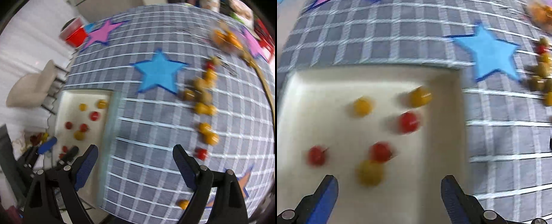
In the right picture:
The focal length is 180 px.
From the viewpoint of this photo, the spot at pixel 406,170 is 7.2 inches away.
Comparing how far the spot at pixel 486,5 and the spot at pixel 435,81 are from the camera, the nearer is the spot at pixel 435,81.
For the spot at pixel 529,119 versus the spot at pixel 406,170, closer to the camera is the spot at pixel 406,170.
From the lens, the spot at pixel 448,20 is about 10.9 inches away.
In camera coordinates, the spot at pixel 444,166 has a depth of 7.4 inches.
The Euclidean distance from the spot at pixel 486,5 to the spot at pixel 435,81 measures 9.1 inches.
